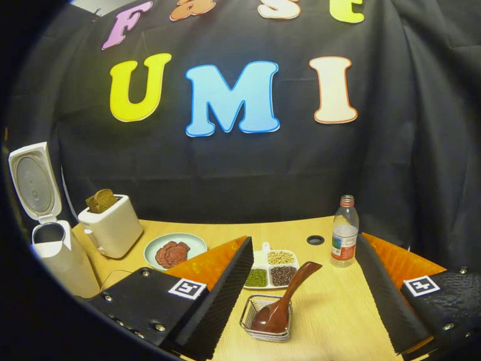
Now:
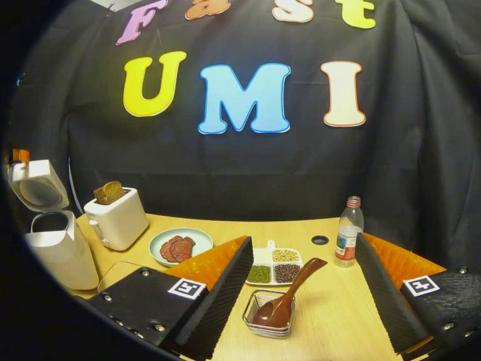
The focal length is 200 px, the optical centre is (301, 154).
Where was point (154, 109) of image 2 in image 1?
[141, 114]
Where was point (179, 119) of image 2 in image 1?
[166, 123]
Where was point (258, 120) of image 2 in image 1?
[246, 120]
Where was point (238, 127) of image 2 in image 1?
[227, 128]
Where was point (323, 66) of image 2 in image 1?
[312, 62]
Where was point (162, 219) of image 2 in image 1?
[155, 225]
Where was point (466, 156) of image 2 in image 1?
[461, 149]
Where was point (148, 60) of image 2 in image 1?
[133, 63]
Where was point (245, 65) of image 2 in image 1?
[231, 64]
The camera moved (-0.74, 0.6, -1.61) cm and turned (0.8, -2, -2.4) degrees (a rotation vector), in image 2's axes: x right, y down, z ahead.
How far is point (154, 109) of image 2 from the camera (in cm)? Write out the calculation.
Match in image 1: (141, 114)
Lens distortion: too large to triangulate
Depth by eye ≈ 66.1 cm
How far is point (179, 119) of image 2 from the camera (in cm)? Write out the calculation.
Match in image 1: (166, 123)
Lens distortion: too large to triangulate
Depth by eye ≈ 69.0 cm
